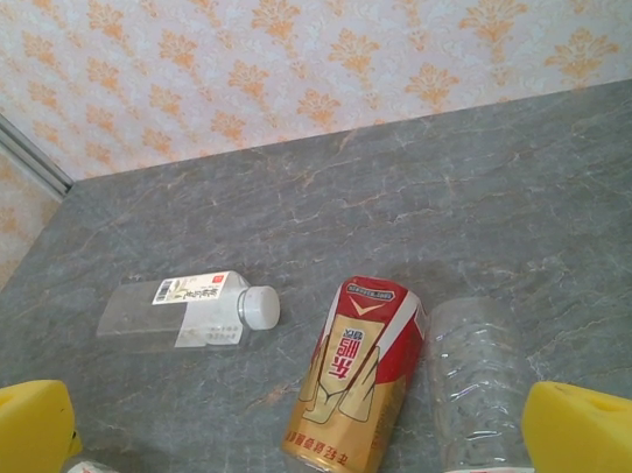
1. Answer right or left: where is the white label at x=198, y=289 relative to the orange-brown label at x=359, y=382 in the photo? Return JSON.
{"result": "left"}
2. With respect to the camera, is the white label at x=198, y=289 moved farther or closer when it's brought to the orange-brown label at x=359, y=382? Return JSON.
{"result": "closer"}
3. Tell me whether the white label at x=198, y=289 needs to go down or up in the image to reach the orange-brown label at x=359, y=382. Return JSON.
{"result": "down"}
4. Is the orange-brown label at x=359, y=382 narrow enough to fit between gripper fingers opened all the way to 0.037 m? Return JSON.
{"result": false}
